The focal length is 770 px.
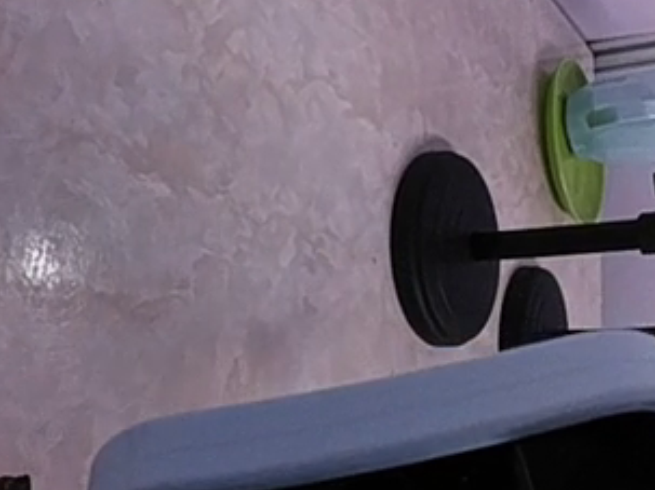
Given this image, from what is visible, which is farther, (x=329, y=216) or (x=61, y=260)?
(x=329, y=216)

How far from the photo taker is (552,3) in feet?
2.19

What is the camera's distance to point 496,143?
0.52 m

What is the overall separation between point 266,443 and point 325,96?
0.950 ft

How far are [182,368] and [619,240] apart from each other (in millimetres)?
232

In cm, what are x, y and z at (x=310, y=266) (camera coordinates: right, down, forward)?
(-0.8, 1.0, 33.7)

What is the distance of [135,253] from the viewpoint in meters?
0.26

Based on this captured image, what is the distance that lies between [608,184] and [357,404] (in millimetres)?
817

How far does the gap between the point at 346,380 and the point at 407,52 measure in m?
0.19

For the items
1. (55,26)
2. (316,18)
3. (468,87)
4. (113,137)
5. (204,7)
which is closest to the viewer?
(55,26)

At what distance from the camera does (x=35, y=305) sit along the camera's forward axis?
0.22m

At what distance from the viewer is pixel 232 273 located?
29.6cm

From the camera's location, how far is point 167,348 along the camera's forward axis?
10.44 inches

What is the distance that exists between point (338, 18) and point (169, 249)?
161 millimetres

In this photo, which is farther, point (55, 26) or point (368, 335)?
point (368, 335)

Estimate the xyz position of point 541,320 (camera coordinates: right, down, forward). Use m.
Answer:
(0.153, 0.057, 0.536)

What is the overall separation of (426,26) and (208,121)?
0.679 ft

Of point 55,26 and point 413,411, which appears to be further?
point 55,26

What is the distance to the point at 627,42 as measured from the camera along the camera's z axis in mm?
810

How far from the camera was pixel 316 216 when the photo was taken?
0.34 m

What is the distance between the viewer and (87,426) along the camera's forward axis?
234 mm

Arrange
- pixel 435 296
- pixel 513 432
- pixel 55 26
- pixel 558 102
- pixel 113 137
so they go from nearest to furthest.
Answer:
pixel 513 432 → pixel 55 26 → pixel 113 137 → pixel 435 296 → pixel 558 102

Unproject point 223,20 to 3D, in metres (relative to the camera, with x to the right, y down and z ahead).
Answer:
(-0.042, -0.089, 0.295)
